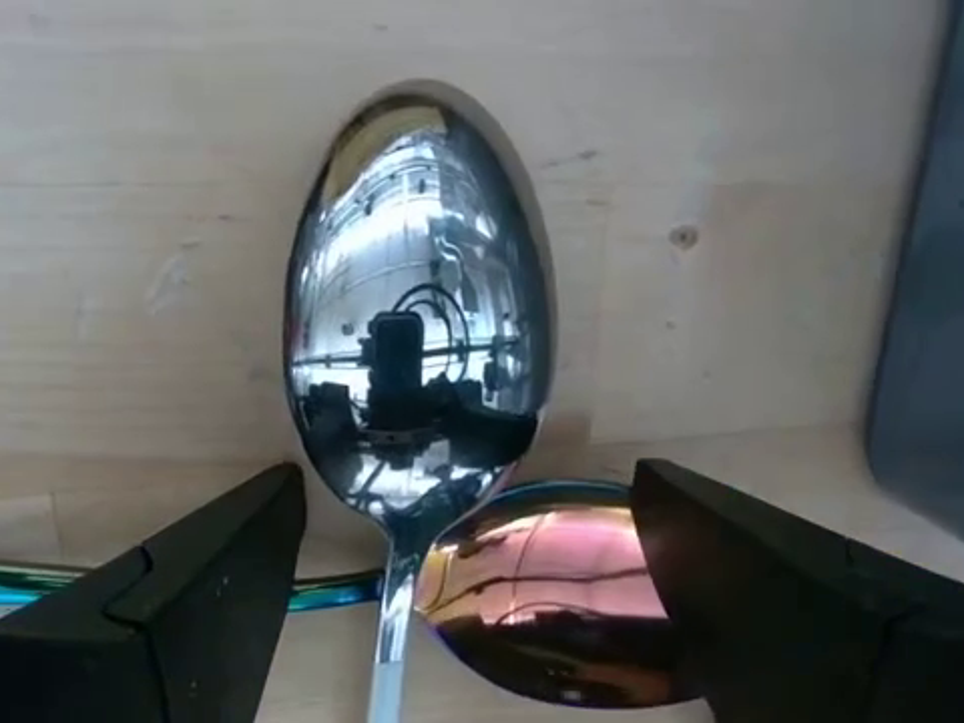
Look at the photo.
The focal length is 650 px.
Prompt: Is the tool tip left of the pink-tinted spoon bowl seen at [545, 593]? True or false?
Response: true

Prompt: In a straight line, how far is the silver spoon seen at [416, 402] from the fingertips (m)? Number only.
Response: 0.024

